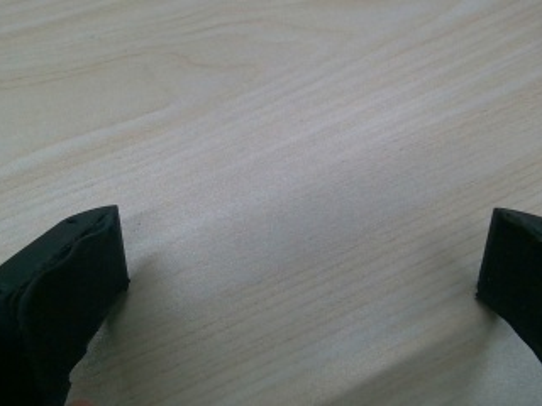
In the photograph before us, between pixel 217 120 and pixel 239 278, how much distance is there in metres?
0.053

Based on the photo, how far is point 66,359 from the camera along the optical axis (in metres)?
0.066

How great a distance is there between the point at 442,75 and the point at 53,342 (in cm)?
13.8

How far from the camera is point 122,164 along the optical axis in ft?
0.375

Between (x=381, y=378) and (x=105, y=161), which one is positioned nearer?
(x=381, y=378)

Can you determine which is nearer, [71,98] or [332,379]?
[332,379]

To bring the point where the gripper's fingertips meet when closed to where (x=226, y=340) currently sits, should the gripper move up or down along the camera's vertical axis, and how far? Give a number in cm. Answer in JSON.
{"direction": "down", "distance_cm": 2.7}

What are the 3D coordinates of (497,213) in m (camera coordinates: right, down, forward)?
(0.046, 0.002, 0.075)

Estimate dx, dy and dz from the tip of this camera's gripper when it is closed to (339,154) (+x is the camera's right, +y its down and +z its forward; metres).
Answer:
(0.013, -0.023, 0.002)

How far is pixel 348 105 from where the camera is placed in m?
0.124

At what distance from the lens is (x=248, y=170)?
11.3 cm

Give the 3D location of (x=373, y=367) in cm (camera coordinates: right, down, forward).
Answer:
(2.5, 4.0, 8.9)

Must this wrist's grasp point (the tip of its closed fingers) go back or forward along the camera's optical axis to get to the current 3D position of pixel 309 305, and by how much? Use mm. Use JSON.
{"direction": "back", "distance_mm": 18}

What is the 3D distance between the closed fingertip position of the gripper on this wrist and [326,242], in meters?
0.013

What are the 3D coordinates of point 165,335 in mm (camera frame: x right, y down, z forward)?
(-27, 34, 93)

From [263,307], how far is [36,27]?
138 millimetres

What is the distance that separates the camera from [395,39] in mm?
138

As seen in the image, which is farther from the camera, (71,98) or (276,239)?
(71,98)

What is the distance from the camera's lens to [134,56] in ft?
0.441

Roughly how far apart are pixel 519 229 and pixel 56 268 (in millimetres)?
85

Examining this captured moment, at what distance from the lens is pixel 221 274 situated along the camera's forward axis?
0.099m

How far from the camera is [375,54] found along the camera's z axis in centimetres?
13.4

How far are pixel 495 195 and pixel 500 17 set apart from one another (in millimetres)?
81

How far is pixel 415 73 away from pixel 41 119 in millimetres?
130

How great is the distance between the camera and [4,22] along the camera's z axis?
142 millimetres
